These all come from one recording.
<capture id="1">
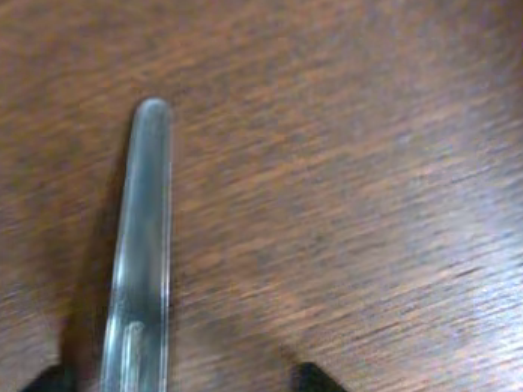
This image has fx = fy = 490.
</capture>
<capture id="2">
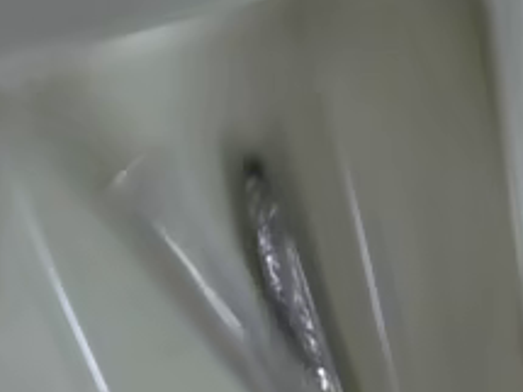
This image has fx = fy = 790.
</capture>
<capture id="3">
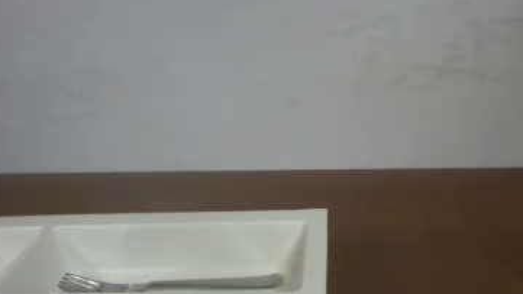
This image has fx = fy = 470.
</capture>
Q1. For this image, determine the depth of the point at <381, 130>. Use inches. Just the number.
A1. 23.6

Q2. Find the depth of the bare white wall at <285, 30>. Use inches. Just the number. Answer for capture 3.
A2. 22.7

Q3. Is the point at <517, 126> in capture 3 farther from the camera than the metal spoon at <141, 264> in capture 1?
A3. yep

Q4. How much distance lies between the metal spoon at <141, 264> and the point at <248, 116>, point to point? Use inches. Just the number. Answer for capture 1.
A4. 1.3

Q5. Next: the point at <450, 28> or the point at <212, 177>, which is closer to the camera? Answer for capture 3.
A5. point at <450, 28>

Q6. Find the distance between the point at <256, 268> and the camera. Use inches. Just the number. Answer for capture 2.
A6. 5.9

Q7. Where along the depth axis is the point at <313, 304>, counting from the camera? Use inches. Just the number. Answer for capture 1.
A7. 3.9

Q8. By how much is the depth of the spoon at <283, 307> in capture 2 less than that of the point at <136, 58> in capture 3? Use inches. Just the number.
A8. 18.7

